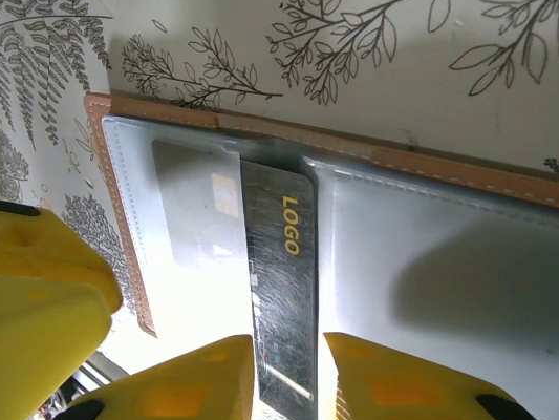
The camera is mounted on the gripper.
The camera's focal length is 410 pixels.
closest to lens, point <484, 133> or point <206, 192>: point <484, 133>
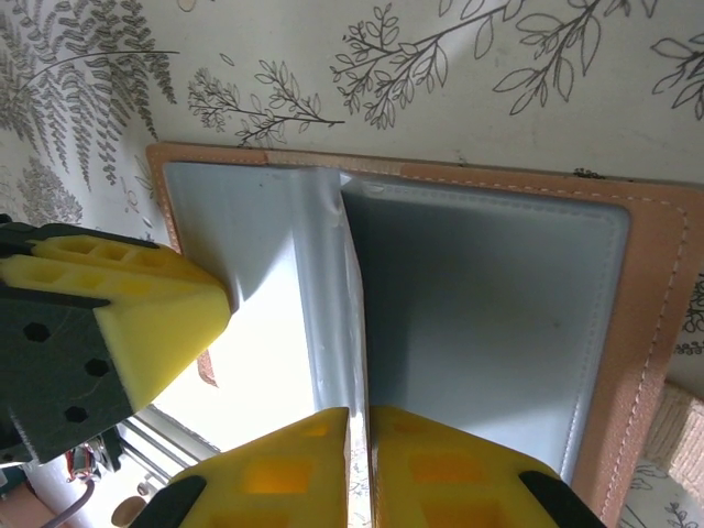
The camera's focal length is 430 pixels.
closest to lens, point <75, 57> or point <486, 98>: point <486, 98>
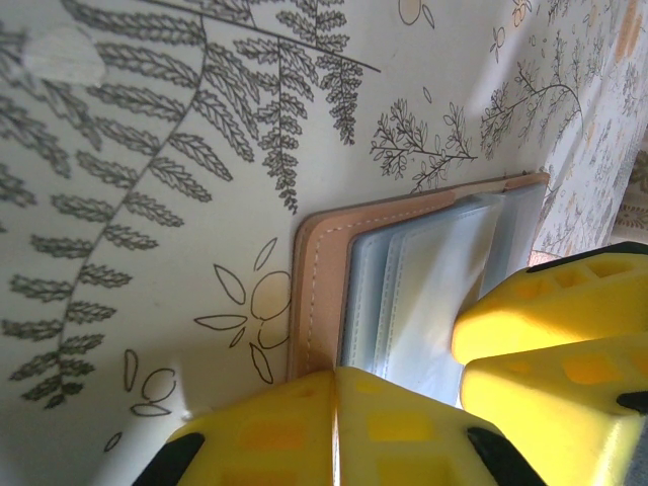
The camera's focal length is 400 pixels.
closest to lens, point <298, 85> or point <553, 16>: point <298, 85>
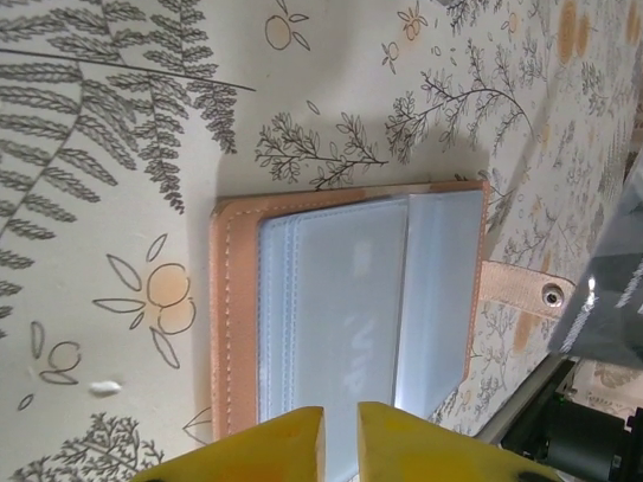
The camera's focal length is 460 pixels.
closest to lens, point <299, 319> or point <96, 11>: point <96, 11>
